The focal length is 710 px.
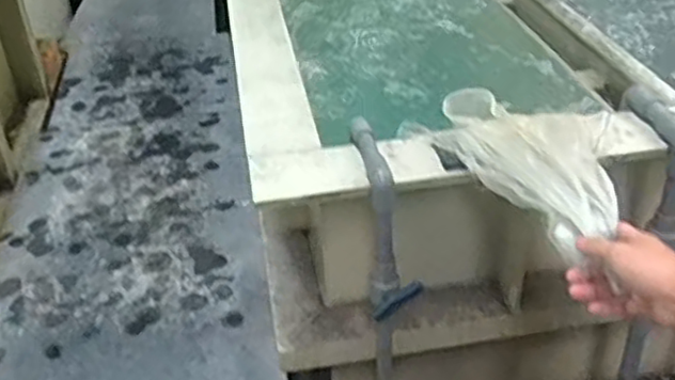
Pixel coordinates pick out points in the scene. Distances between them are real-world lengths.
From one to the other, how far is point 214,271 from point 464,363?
1.751 feet

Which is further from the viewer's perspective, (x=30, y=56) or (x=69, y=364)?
(x=30, y=56)

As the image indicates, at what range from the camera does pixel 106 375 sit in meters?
1.202

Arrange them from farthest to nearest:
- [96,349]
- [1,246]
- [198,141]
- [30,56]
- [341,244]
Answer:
[30,56] > [198,141] > [1,246] > [96,349] > [341,244]

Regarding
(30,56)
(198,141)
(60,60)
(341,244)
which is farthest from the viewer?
(60,60)

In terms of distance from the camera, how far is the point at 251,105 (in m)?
1.092

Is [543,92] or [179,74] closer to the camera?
[543,92]

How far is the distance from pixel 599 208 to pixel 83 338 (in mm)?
944

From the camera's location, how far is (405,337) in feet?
3.616

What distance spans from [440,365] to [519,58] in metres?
0.627

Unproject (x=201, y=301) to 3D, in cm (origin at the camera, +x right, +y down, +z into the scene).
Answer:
(-25.9, 21.2, 134.7)

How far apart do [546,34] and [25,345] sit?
1.162 m

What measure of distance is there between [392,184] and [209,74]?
145.1 centimetres

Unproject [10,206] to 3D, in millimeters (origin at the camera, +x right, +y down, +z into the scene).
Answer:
(-762, 39, 1648)

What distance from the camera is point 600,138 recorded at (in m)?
0.946

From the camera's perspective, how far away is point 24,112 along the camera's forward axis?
204.7 centimetres

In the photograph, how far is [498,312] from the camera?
1.121 meters

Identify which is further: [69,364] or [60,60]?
[60,60]

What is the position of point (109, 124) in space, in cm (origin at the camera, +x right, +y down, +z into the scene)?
(-62.4, -18.0, 193.9)

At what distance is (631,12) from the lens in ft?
5.189

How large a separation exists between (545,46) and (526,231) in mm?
473

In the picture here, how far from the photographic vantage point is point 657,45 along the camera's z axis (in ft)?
4.803

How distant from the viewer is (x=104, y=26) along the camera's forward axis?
8.564 feet
